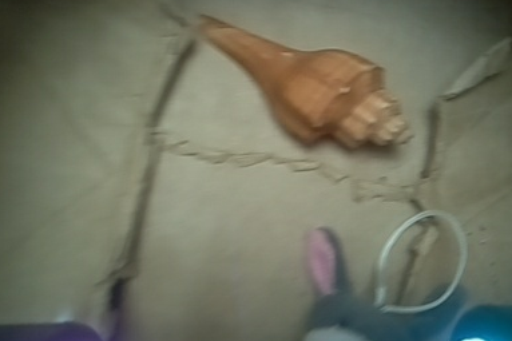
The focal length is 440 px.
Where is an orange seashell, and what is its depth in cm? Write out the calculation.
Location: (322, 94)
Edge pixels: (291, 134), (312, 51)
Size in the image = sqrt((312 - 291)**2 + (134 - 51)**2) = 86 px
Real size ~ 2.8 cm
Distance = focal length * real size / size in the image = 440 * 2.8 / 86 = 14.3 cm
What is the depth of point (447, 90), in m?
0.158
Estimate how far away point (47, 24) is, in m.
0.161
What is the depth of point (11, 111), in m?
0.157
